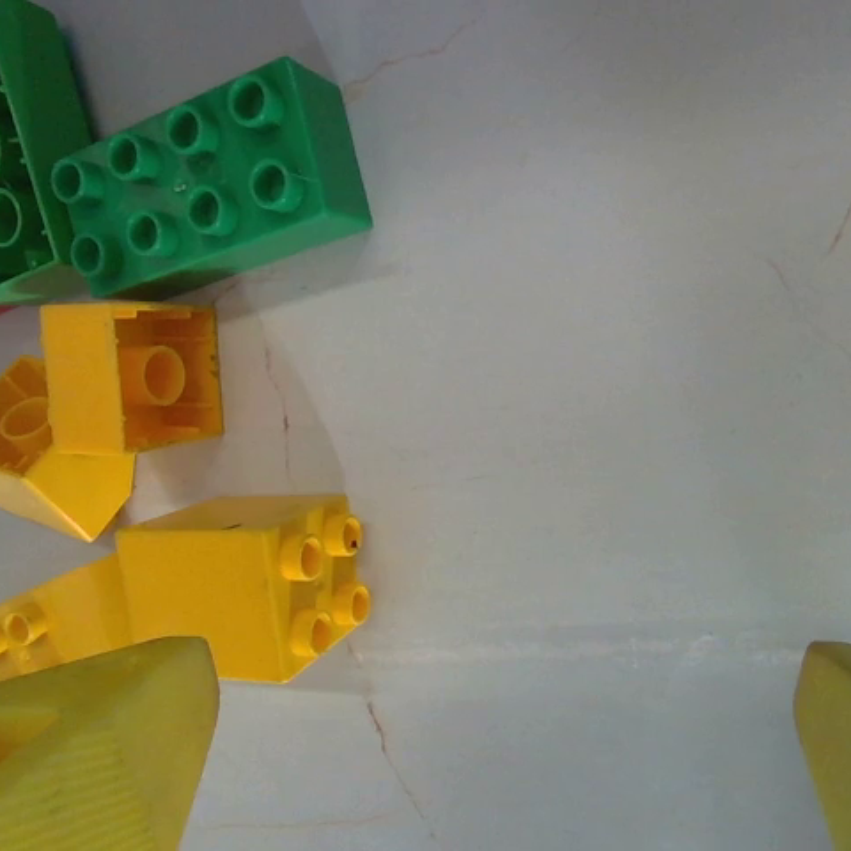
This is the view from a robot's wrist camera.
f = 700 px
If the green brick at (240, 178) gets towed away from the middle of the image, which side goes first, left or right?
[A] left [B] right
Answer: A
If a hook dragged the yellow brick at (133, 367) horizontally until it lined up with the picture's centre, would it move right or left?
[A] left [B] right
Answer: B
